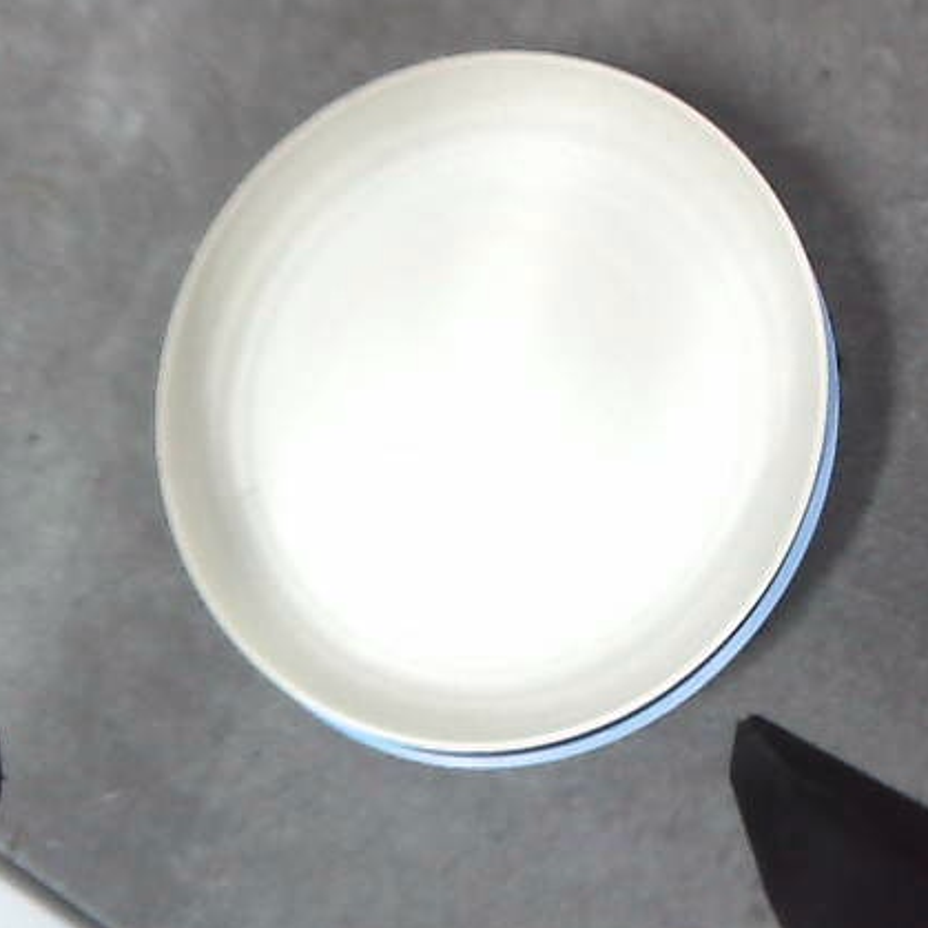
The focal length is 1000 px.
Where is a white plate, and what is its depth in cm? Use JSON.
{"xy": [492, 393], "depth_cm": 31.9}
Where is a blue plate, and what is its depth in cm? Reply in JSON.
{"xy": [570, 749], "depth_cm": 27.3}
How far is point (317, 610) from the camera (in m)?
0.33
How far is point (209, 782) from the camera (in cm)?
35.2
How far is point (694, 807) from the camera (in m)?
0.28
